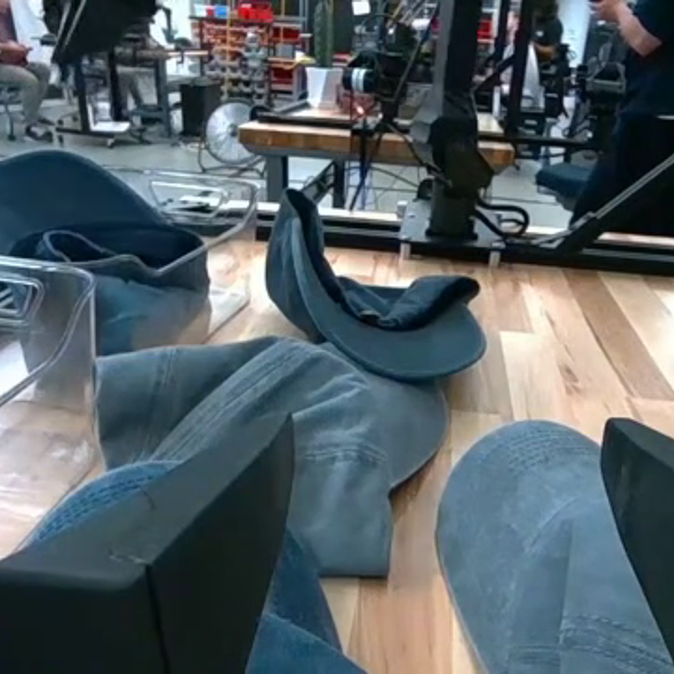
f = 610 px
depth from camera, the gray fabric located at (555, 611) vs the dark blue hat located at (405, 330): closer
The side of the image the gray fabric located at (555, 611) must move toward to reach the dark blue hat located at (405, 330) is the left.
the on-screen vertical direction for getting the gray fabric located at (555, 611) to the dark blue hat located at (405, 330) is up
